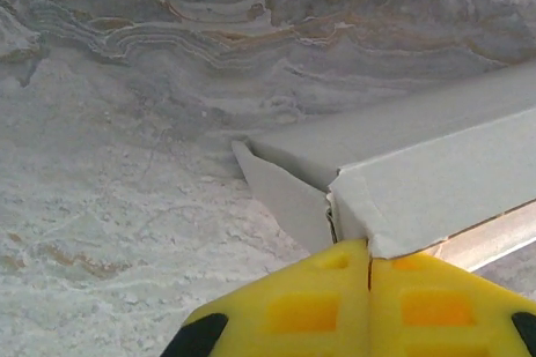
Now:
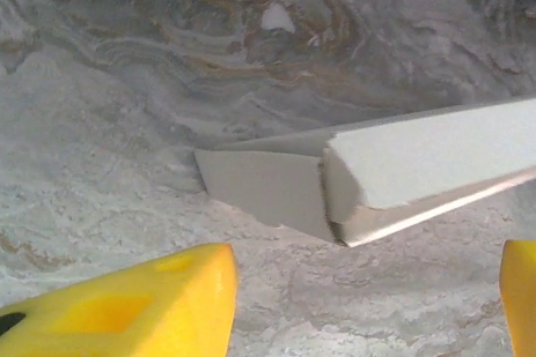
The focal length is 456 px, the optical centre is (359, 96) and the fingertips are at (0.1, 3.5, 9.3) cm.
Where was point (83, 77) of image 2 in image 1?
[99, 76]
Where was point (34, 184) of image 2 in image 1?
[74, 194]
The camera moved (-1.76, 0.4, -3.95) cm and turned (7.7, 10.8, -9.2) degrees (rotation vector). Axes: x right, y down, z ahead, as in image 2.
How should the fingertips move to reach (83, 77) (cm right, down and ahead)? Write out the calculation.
In image 1: (99, 76)
Lens distortion: small
Without the rotation = (99, 76) rotated by (-7.7, -10.8, 9.2) degrees = (-26, 84)
Disparity in x = -26 - 83 = -109 px
Pixels from centre = -26 - 359 = -385 px
Depth = (focal length * move right - pixels from centre * move ahead) / disparity = (456 * (-1.76) - (-385) * (-3.95)) / (-109) = (-802.56 - 1520.75) / (-109) = -2323.31 / (-109) = 21.3 cm
Right of the camera = (x - centre x) * depth / focal length = (83 - 359) * 21.3 / 456 = -12.9 cm
Down from the camera = (y - centre y) * depth / focal length = (77 - 96) * 21.3 / 456 = -0.9 cm
Offset = (right, down, depth) - fingertips = (-12.9, -0.9, 21.3) - (0.1, 3.5, 9.3) = (-13.0, -4.4, 12.0) cm
Is that point where the fingertips would close? no
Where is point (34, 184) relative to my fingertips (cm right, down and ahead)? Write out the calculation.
In image 1: (74, 194)
Lens distortion: small
Without the rotation = (74, 194) rotated by (-7.7, -10.8, 9.2) degrees = (-98, 217)
Disparity in x = -98 - 34 = -132 px
Pixels from centre = -98 - 359 = -457 px
Depth = (focal length * move right - pixels from centre * move ahead) / disparity = (456 * (-1.76) - (-457) * (-3.95)) / (-132) = (-802.56 - 1805.15) / (-132) = -2607.71 / (-132) = 19.8 cm
Right of the camera: about -14.4 cm
Down from the camera: about 3.9 cm
Offset = (right, down, depth) - fingertips = (-14.4, 3.9, 19.8) - (0.1, 3.5, 9.3) = (-14.5, 0.4, 10.5) cm
Is that point where the fingertips would close? no
